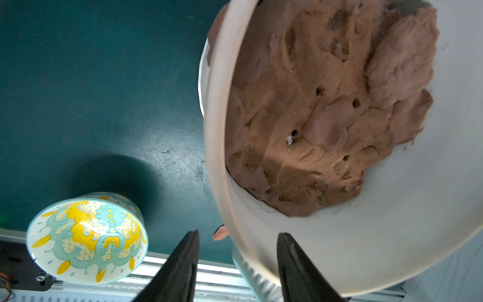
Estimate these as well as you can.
the lumpy brown mass at pixel (332,74) side-to-side offset from the jaws:
6.5 cm to the right
TCP approach distance the lumpy brown mass at pixel (332,74):
6.4 cm
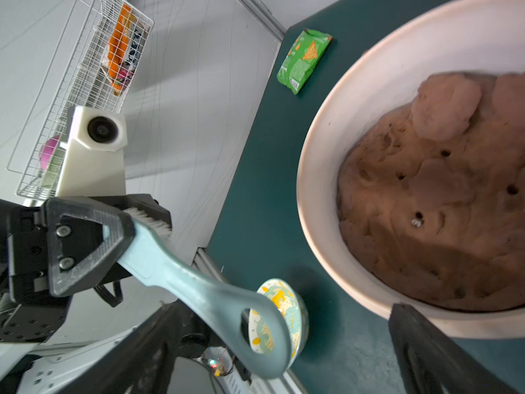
the yellow-patterned plate at pixel (275,289) side-to-side offset from the jaws:
0.6 cm to the left
TCP approach distance the brush at pixel (151,270):
3.1 cm
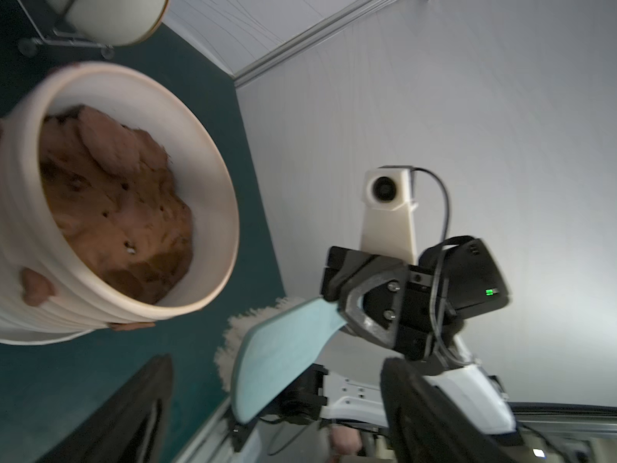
the lumpy brown mass at pixel (121,214) side-to-side offset from the jaws:
14.3 cm to the left
TCP approach distance the lumpy brown mass at pixel (121,214):
15.2 cm
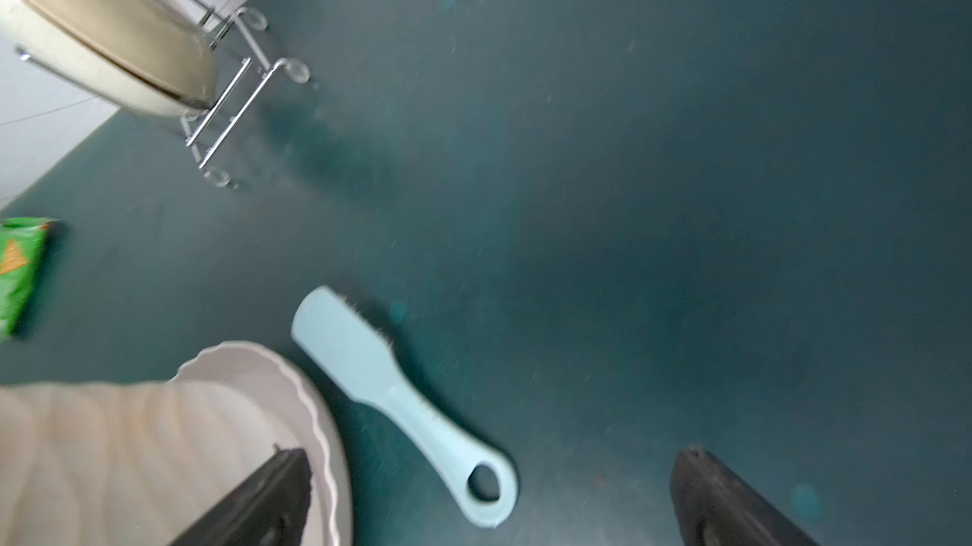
the large cream-white ceramic pot at pixel (84,22) side-to-side offset from the jaws:
22.5 cm to the left
TCP approach distance the large cream-white ceramic pot at pixel (84,22):
18.6 cm
